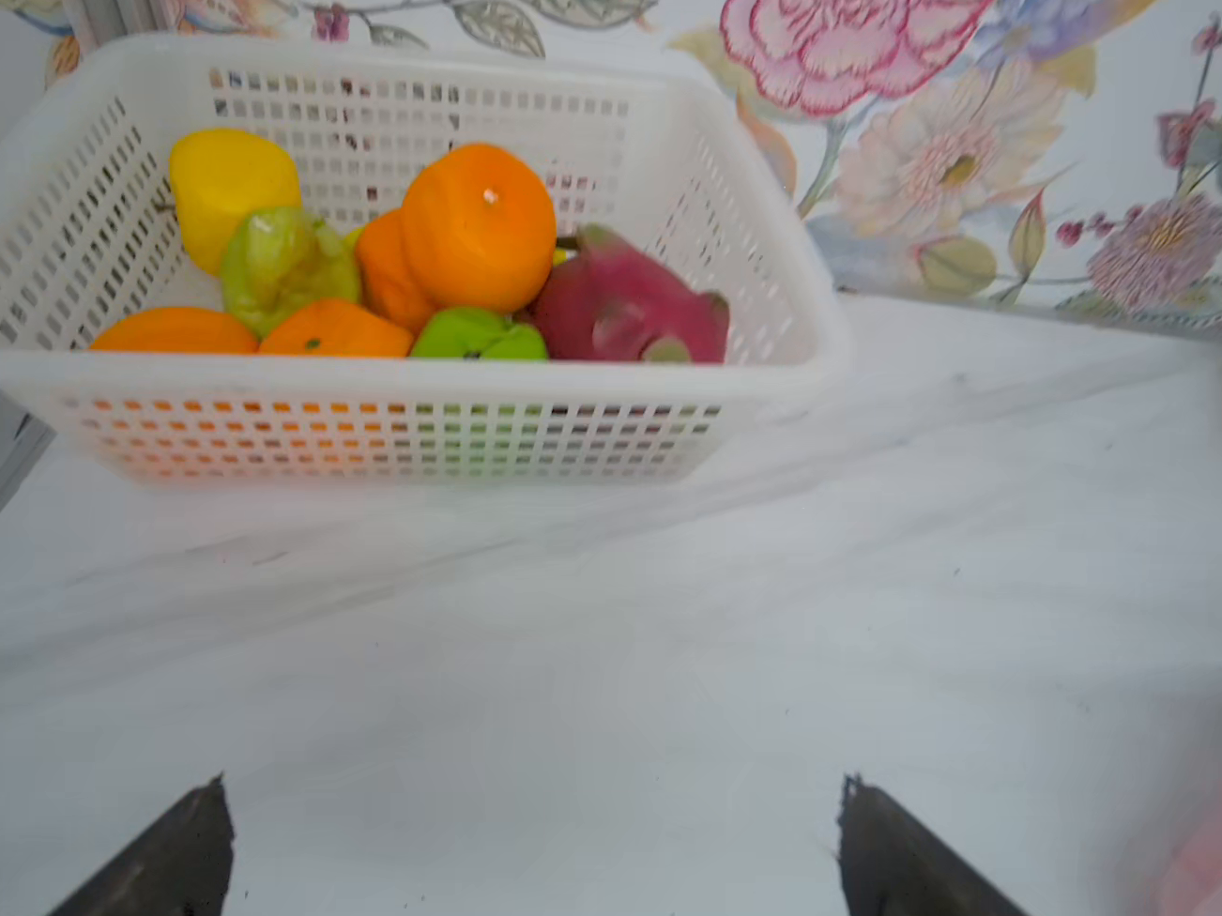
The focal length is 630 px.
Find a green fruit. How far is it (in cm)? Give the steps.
Position in the image: (466, 333)
Endpoints: (421, 332), (539, 335)
Size in the image = √((539 − 421)² + (335 − 332)²) = 118 px
Actual size ≈ 5.2 cm
Depth = focal length × actual size ÷ size in the image = 630 × 5.2 ÷ 118 = 27.8 cm
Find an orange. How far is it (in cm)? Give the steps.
Position in the image: (480, 223)
Endpoints: (399, 215), (554, 238)
Size in the image = √((554 − 399)² + (238 − 215)²) = 157 px
Actual size ≈ 7.3 cm
Depth = focal length × actual size ÷ size in the image = 630 × 7.3 ÷ 157 = 29.3 cm
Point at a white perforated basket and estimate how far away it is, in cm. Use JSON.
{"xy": [48, 251], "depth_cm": 27.0}
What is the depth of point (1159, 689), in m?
0.283
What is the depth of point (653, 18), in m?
0.391
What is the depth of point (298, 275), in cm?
29.3
